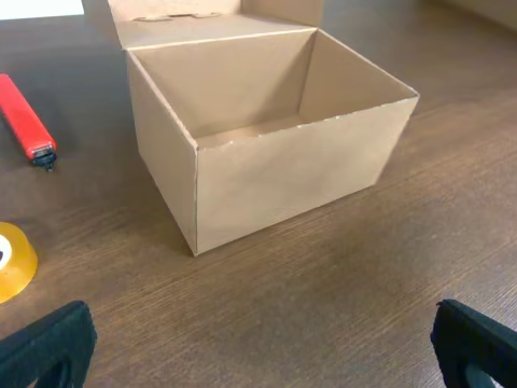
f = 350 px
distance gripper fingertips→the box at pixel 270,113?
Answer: 318 mm
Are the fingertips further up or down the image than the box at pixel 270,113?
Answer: down
